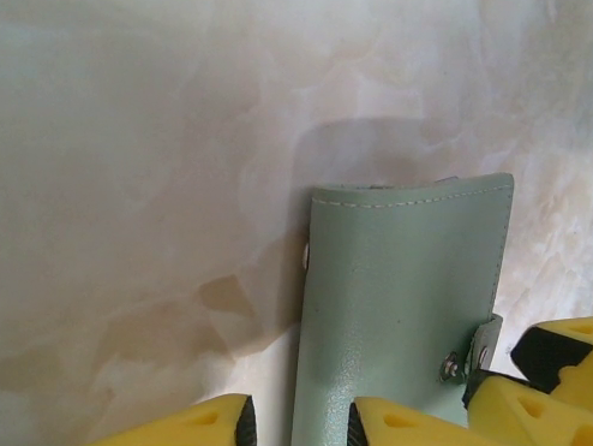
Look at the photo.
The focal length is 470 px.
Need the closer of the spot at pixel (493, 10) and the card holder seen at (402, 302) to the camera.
card holder seen at (402, 302)
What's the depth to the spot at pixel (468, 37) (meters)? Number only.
0.137
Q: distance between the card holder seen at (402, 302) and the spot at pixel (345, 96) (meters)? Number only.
0.048
